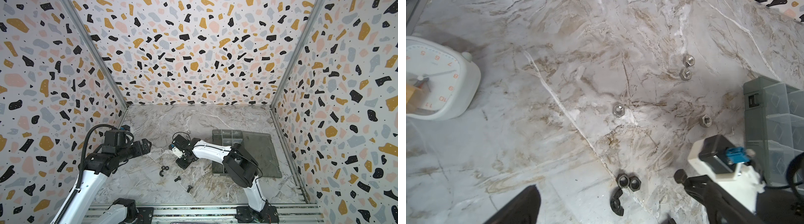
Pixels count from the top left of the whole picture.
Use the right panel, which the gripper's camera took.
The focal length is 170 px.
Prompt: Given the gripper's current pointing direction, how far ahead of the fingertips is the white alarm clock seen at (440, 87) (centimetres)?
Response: approximately 15 centimetres

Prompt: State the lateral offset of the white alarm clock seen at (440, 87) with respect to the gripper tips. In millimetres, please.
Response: left 242 millimetres

